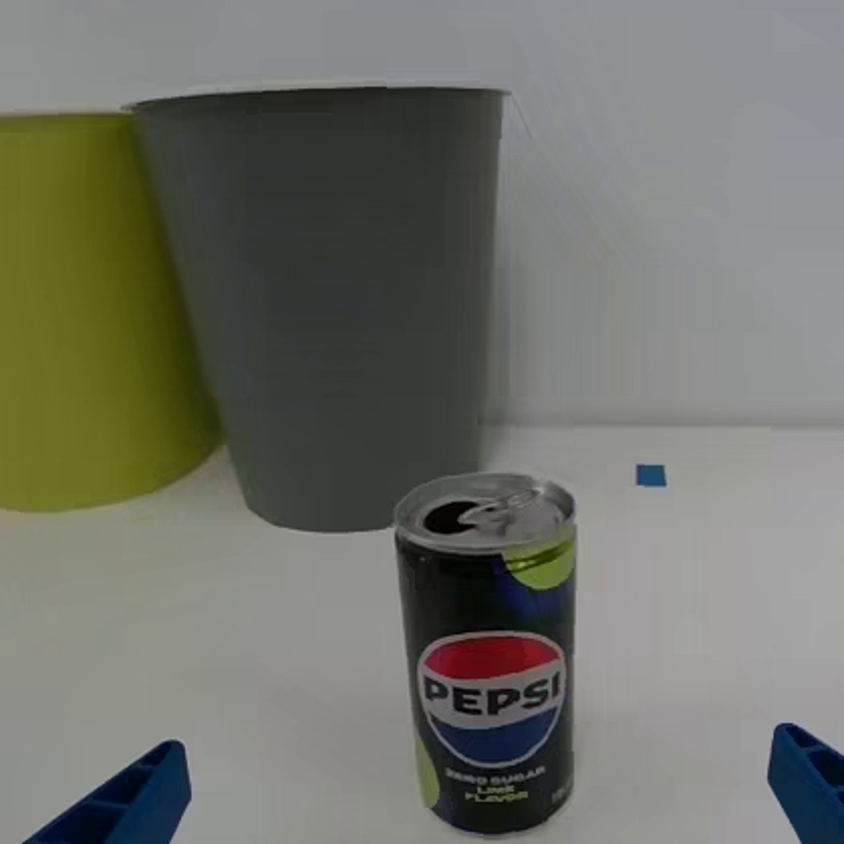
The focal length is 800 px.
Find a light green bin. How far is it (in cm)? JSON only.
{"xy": [83, 307], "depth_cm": 45.1}
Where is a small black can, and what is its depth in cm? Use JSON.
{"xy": [490, 681], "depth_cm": 22.0}
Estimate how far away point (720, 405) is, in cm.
59.9
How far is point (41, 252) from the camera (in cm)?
42.7
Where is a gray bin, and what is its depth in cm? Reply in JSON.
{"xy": [333, 295], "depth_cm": 39.1}
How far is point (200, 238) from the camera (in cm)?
38.9
